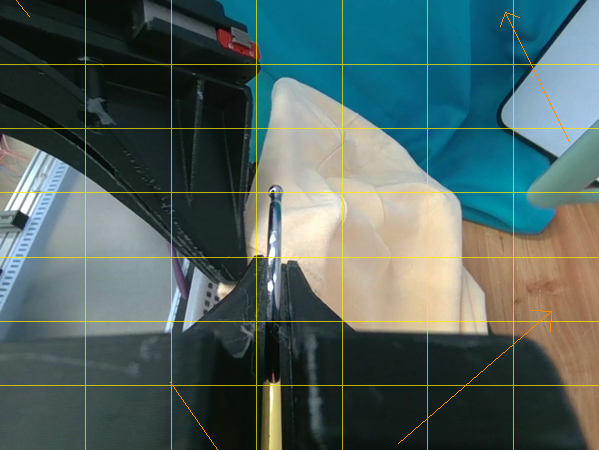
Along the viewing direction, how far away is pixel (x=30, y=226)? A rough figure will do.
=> 73 cm
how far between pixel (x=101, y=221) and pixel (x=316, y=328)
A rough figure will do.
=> 70 cm
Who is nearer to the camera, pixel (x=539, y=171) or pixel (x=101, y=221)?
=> Pixel (x=539, y=171)
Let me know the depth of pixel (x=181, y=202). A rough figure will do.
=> 15 cm
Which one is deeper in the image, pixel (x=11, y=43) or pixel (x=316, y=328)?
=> Pixel (x=11, y=43)
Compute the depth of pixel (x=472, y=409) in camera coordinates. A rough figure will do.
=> 3 cm
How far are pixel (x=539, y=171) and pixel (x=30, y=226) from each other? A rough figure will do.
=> 83 cm
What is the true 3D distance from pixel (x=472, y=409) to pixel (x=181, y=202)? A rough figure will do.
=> 13 cm
